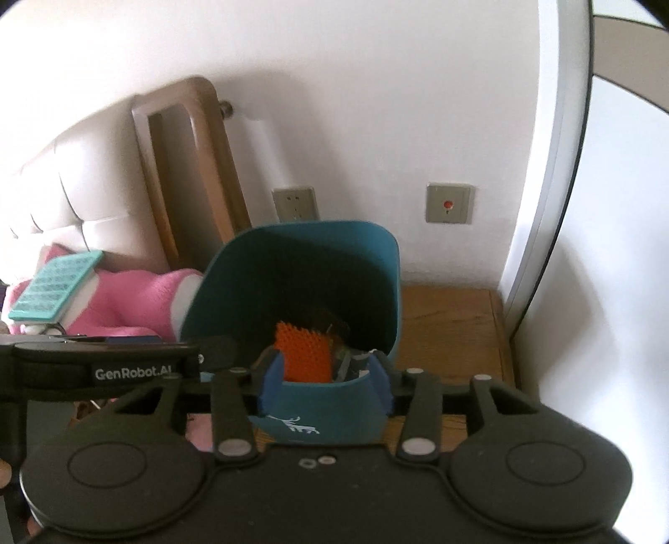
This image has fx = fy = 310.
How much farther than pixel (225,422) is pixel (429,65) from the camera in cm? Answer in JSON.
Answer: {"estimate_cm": 28.5}
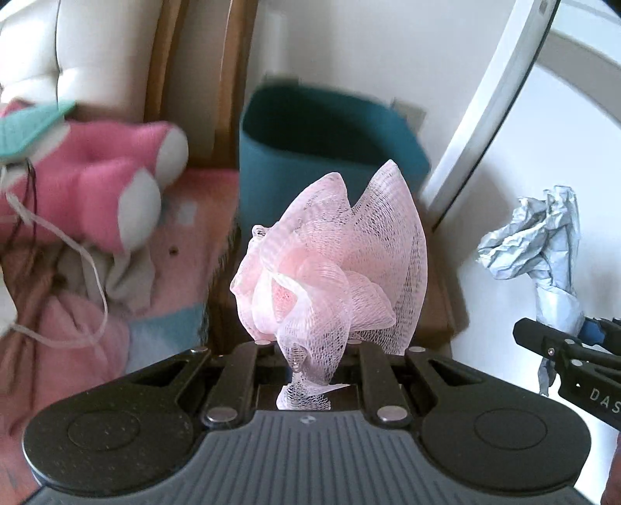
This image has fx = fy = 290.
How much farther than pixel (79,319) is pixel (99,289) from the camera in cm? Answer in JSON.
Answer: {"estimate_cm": 5.7}
